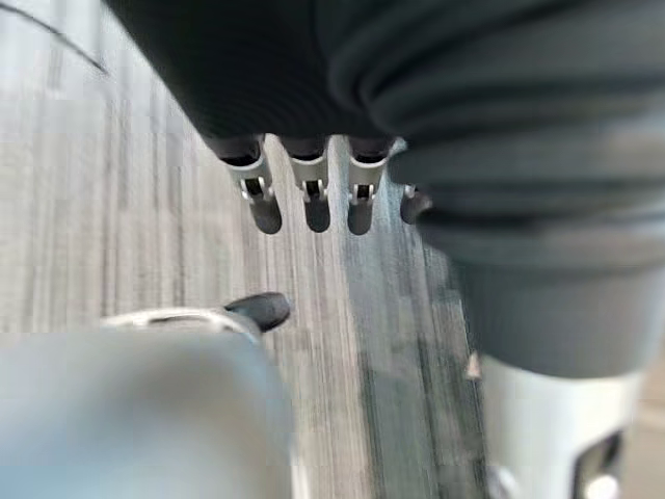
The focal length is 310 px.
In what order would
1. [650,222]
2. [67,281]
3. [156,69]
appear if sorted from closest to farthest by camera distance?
[650,222], [156,69], [67,281]

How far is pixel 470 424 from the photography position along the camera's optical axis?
60.0 centimetres

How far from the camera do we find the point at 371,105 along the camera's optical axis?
62 millimetres

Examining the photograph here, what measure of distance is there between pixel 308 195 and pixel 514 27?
137 mm

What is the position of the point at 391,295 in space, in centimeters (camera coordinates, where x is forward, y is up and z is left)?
(61.7, -7.2, -9.8)

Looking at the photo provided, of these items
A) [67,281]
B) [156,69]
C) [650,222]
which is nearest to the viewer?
[650,222]

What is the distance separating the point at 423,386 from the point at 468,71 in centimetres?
62.8

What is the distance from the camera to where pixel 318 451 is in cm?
54.4

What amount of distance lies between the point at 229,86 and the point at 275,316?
481mm

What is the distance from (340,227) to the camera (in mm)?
624

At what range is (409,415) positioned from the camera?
0.58m

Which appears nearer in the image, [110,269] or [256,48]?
[256,48]

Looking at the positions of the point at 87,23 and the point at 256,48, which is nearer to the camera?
the point at 256,48

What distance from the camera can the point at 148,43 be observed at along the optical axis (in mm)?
64

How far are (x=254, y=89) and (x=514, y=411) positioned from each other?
0.301 feet

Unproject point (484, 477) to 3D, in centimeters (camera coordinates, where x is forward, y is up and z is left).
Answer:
(58.8, -40.8, -26.8)

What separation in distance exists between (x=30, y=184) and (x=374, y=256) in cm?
59.7

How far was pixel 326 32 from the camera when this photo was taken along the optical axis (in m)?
0.05

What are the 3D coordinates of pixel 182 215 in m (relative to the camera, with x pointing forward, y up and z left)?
(0.555, 0.077, 0.280)

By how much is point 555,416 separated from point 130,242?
0.61 metres

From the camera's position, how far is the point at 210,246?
0.56 meters

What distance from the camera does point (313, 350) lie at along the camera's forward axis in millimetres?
572

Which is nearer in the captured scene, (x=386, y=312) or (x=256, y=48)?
(x=256, y=48)
